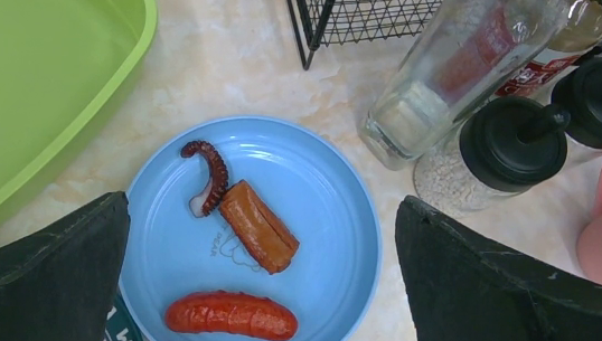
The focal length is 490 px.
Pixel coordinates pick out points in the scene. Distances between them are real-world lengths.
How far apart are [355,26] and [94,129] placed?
259 mm

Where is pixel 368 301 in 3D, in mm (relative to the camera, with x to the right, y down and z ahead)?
(48, 95, 364)

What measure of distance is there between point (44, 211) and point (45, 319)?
0.320 meters

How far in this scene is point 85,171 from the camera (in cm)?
38.4

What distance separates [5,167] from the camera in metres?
0.373

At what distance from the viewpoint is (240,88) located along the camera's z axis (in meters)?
0.427

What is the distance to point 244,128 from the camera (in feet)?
1.295

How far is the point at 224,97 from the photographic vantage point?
423mm

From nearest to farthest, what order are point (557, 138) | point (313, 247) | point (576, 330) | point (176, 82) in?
point (576, 330), point (557, 138), point (313, 247), point (176, 82)

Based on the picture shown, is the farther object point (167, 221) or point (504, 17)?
point (167, 221)

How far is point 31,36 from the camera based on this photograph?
16.11 inches

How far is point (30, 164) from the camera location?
30.0 cm

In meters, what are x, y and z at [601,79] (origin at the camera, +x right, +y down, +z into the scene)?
(0.207, -0.063, 0.349)

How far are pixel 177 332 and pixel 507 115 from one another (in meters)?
0.271

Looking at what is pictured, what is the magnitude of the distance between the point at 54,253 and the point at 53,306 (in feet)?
0.035

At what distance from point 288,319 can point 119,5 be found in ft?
0.957

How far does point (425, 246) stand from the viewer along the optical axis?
0.127 metres

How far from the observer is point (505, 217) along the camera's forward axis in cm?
42.8

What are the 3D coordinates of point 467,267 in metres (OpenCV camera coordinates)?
(0.033, 0.020, 0.102)

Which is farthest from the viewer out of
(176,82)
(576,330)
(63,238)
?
(176,82)

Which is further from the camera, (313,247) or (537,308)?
(313,247)

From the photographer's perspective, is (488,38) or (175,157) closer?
(488,38)

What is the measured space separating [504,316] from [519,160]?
254 mm
